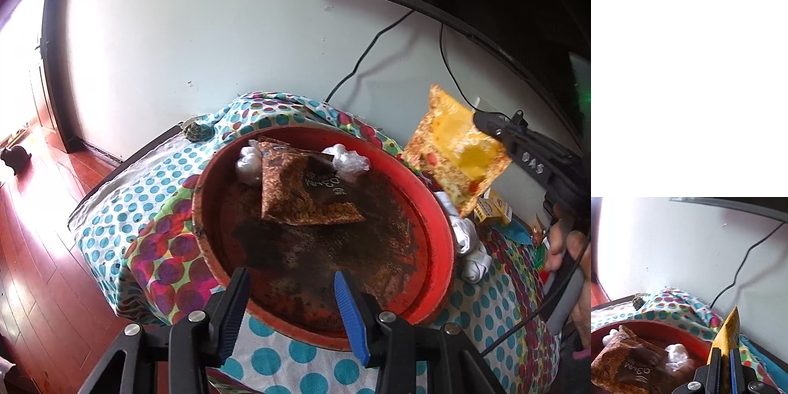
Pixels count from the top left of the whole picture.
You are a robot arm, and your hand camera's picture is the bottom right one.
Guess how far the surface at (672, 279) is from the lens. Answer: 24.9 in
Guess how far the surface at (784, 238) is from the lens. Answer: 12.2 in
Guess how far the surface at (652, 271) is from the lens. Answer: 28.9 in
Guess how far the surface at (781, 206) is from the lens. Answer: 8.5 in
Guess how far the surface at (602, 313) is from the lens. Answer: 25.6 in
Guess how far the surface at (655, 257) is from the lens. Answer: 27.3 in
